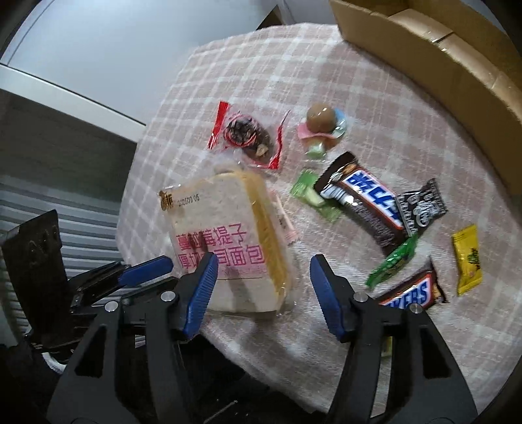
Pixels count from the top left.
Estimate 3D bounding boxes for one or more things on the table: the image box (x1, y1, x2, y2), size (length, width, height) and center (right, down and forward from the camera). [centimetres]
- green candy wrapper: [365, 233, 418, 289]; [4.5, 1.5, 2.0]; [8.7, 3.4, 10.9] cm
- red clear snack packet: [207, 101, 289, 170]; [9.0, 6.4, 2.7]; [-1.7, -8.2, 18.3] cm

